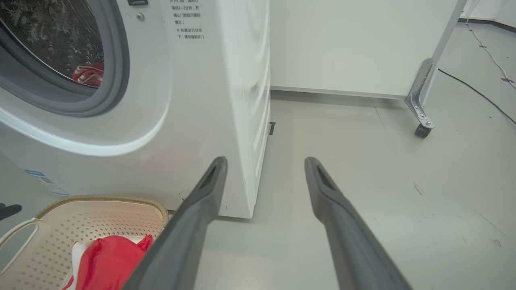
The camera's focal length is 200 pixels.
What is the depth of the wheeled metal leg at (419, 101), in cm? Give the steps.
Actual span ≈ 24.0 cm
Endpoints: (419, 70), (420, 136)
Span in pixels = sqrt((420 - 419)^2 + (136 - 70)^2) = 66 px
Distance = focal length * actual span / span in pixels = 200 * 24.0 / 66 = 72.7 cm
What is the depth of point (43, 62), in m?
0.352
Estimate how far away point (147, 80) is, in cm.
25.8
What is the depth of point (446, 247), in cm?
41.9
